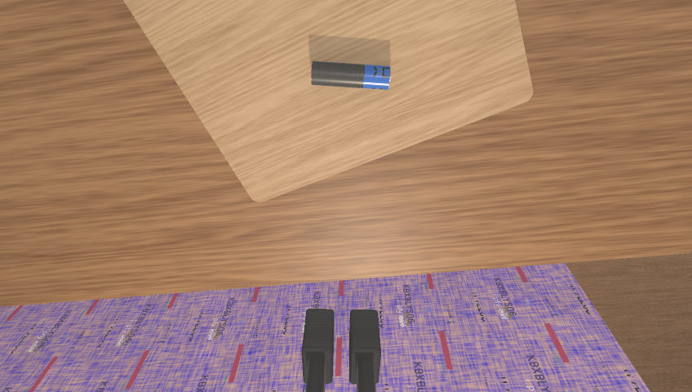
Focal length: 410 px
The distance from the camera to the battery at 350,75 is 36.2 cm.
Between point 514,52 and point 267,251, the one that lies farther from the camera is point 267,251.
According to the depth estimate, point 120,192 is 45.4 cm from the camera.
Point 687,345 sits 166.8 cm from the camera.
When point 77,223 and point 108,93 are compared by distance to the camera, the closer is point 108,93.
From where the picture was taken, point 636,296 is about 153.1 cm away.
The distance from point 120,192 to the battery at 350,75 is 28.9 cm.
